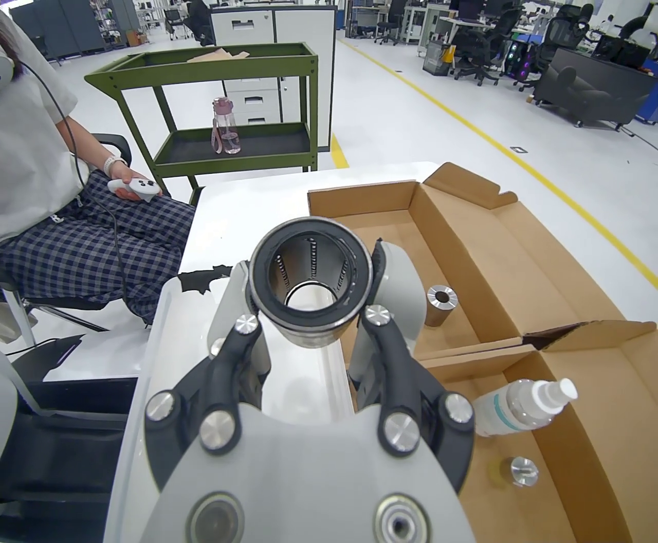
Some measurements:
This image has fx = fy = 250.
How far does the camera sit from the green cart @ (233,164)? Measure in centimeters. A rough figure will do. 97 centimetres
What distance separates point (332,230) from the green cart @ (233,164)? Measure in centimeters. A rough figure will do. 100 centimetres
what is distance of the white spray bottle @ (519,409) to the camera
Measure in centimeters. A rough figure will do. 19 centimetres
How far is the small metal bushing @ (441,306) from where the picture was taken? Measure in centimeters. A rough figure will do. 31 centimetres
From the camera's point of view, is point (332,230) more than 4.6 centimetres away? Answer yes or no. yes
